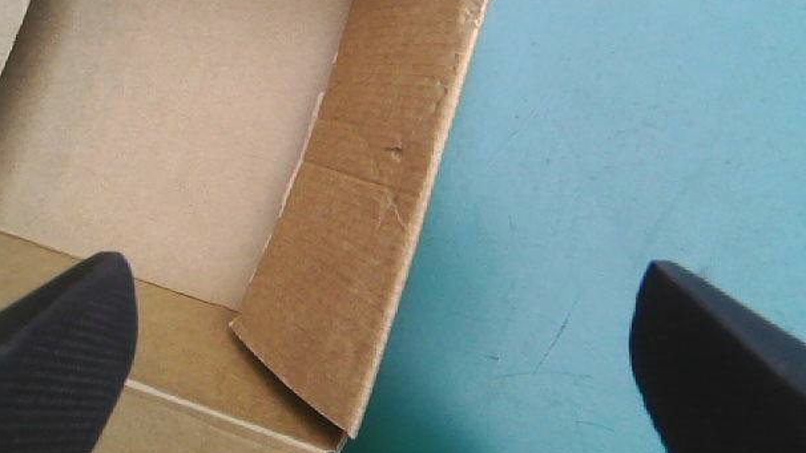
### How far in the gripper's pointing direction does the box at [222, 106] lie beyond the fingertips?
Approximately 22.0 cm.

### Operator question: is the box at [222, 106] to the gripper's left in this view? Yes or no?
Yes.

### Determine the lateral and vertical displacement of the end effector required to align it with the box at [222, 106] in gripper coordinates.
Left by 8.3 cm; down by 3.6 cm.

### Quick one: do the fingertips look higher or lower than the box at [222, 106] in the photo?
Lower.

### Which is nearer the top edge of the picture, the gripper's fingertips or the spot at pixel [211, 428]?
The gripper's fingertips.

